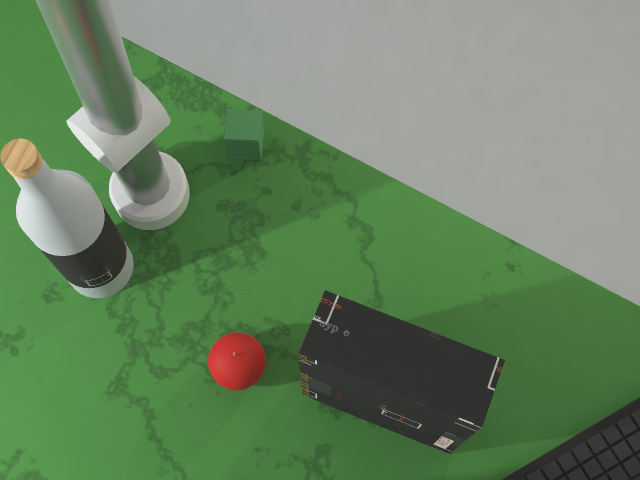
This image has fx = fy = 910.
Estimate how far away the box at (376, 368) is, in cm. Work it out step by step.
Real span ≈ 16.8 cm
Edges: (304, 340), (487, 411)
Span in the image = √((487 − 304)² + (411 − 340)²) = 196 px
Distance = focal length × real span / span in the image = 910 × 16.8 / 196 = 78.0 cm
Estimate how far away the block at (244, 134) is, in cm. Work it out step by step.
Real span ≈ 4.6 cm
Edges: (224, 133), (263, 136)
Span in the image = √((263 − 224)² + (136 − 133)²) = 39 px
Distance = focal length × real span / span in the image = 910 × 4.6 / 39 = 107.3 cm
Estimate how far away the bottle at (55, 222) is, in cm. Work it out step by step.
Real span ≈ 7.3 cm
Edges: (33, 242), (93, 191)
Span in the image = √((93 − 33)² + (242 − 191)²) = 79 px
Distance = focal length × real span / span in the image = 910 × 7.3 / 79 = 84.1 cm
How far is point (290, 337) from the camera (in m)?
1.011
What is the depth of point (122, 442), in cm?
97.2
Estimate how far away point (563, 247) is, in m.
2.039
